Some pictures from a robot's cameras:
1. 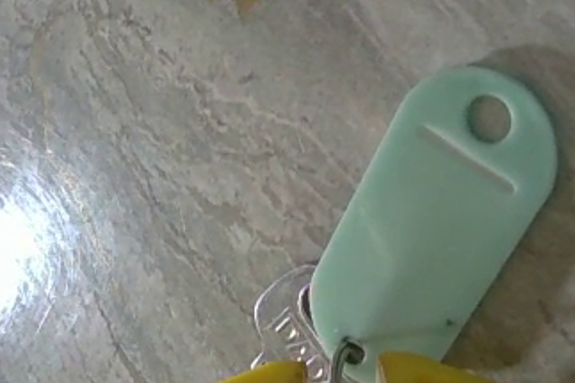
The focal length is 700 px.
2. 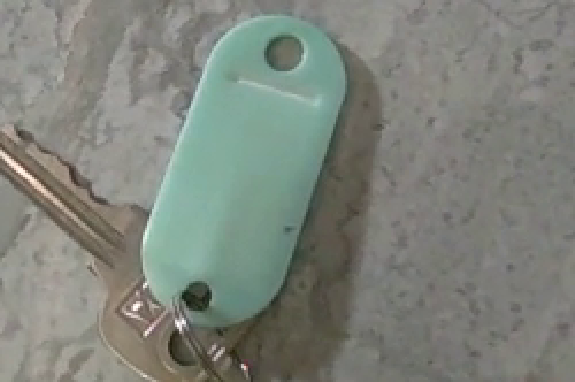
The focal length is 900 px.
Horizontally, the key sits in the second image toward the left.
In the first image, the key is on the right.
